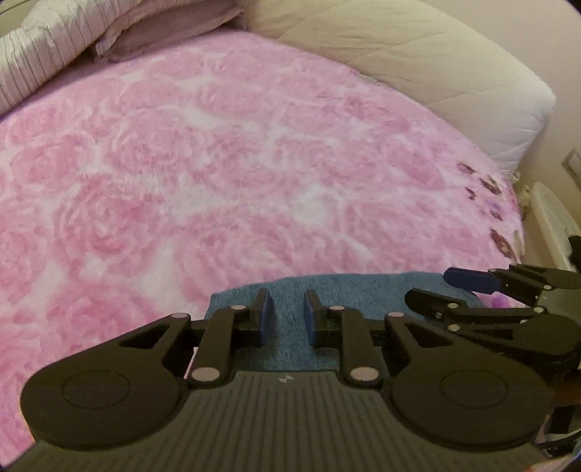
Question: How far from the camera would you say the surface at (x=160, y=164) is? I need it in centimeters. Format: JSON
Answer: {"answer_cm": 26.0}

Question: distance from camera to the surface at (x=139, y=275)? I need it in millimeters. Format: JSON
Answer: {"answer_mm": 187}

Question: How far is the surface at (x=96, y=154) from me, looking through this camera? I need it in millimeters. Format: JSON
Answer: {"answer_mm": 239}

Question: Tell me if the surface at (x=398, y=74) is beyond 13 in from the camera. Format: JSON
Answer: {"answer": true}

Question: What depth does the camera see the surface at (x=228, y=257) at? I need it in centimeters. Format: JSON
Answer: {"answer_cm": 21.3}

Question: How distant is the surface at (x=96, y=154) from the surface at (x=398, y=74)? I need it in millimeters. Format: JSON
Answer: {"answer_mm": 603}

